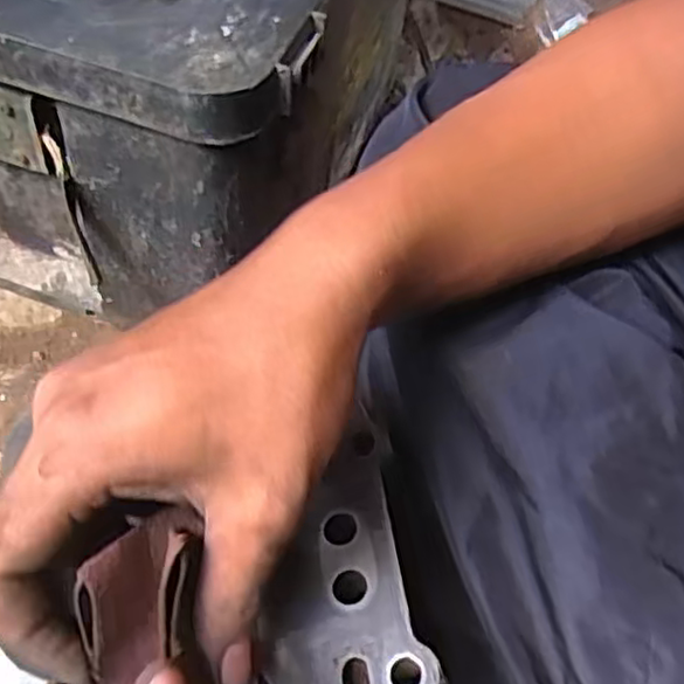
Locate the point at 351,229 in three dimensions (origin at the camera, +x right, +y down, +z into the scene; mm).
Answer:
(3, -35, 243)

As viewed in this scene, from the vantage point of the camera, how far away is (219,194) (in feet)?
1.32

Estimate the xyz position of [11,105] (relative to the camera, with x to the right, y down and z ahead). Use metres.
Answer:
(-0.173, -0.123, 0.398)

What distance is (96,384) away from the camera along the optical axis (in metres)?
0.22

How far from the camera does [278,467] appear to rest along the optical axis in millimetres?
222

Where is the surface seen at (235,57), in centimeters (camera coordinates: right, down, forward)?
(-5.1, -13.4, 36.3)

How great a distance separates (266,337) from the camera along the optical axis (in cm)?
22.6

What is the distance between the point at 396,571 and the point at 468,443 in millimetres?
65

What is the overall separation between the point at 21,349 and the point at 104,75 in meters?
0.25

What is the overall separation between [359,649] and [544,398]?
112 millimetres

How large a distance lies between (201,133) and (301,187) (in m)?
0.10

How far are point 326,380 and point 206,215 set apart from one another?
0.21m

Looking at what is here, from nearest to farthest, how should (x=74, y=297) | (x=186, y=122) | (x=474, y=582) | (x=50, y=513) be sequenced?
(x=50, y=513), (x=474, y=582), (x=186, y=122), (x=74, y=297)

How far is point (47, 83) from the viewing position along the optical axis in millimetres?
367

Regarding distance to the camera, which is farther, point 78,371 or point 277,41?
point 277,41

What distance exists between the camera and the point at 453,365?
1.036 feet

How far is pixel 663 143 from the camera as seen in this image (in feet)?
0.95

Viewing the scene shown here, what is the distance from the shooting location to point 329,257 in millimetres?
238

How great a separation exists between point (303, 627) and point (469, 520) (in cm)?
8.4

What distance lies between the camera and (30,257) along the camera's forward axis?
0.53 m

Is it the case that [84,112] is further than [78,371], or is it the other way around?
[84,112]

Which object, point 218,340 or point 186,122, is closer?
point 218,340

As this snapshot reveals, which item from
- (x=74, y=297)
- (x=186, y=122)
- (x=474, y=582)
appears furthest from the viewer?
(x=74, y=297)
